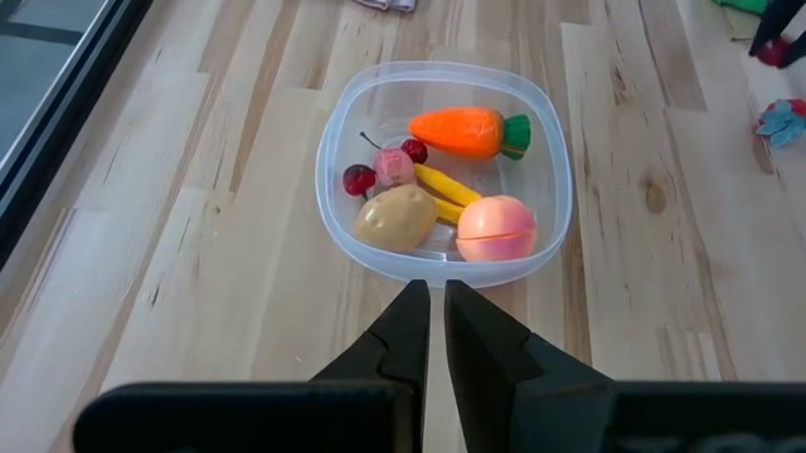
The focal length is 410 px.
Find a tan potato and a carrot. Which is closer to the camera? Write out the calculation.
Tan potato: at (396, 220), depth ≈ 27.1 cm
Carrot: at (469, 131), depth ≈ 30.3 cm
Comparison: 27.1 < 30.3
Closer to the camera: tan potato
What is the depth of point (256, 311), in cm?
27.7
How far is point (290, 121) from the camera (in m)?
0.348
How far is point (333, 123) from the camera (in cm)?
34.3
